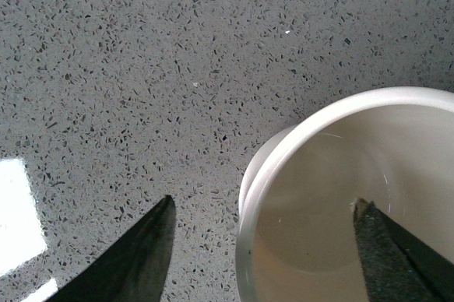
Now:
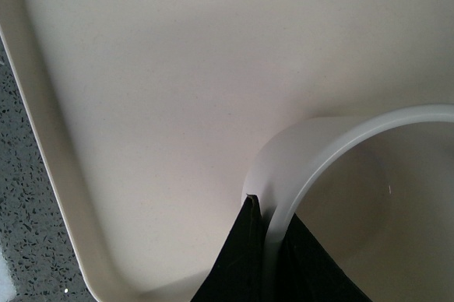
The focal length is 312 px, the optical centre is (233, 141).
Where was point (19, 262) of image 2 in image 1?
out of view
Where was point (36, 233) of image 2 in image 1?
out of view
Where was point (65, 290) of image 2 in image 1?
out of view
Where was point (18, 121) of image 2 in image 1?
out of view
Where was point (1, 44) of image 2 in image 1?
out of view
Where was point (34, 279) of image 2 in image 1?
out of view
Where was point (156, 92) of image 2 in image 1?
out of view
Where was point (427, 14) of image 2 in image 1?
out of view
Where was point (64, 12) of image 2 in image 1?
out of view
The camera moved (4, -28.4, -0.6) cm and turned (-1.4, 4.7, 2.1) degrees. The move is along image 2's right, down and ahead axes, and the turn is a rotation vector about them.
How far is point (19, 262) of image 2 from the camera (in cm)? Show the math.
Same point in image 1: out of view, so can't triangulate
Depth ≈ 17.3 cm
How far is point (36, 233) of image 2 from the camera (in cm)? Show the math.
Same point in image 1: out of view, so can't triangulate
Depth ≈ 17.4 cm
